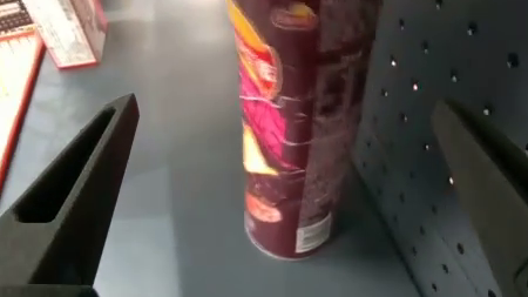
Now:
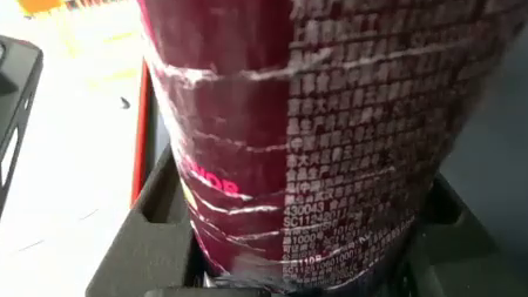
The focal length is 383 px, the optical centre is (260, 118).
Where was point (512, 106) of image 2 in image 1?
hidden
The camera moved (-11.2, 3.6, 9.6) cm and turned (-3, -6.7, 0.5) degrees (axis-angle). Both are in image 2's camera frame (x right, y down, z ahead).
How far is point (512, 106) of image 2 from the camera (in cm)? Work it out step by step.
Same point in image 1: hidden, so can't triangulate
Depth ~ 23.6 cm
